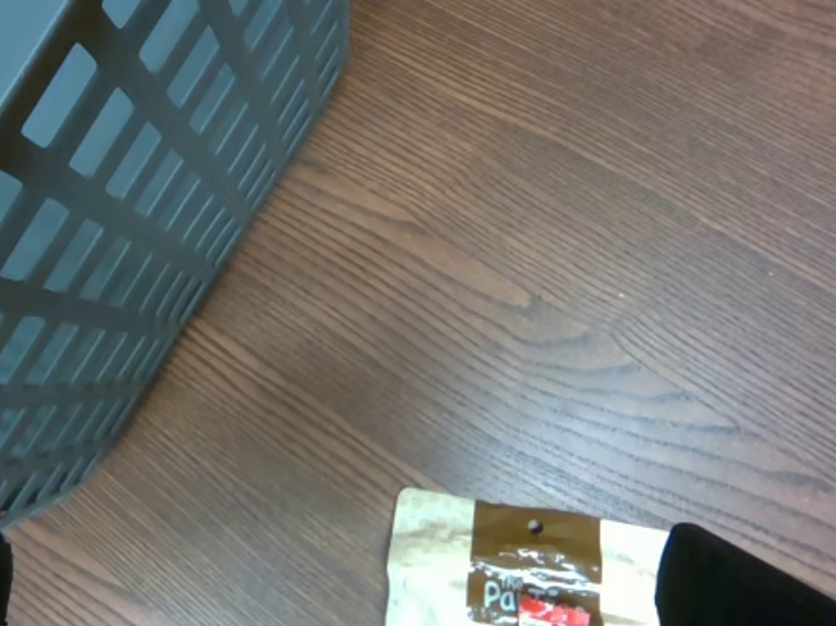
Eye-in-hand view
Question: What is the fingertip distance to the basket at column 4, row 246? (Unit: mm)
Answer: The basket at column 4, row 246 is 119 mm away.

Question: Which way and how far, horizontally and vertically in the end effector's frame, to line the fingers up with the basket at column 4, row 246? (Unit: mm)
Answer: Move 83 mm left and 25 mm up.

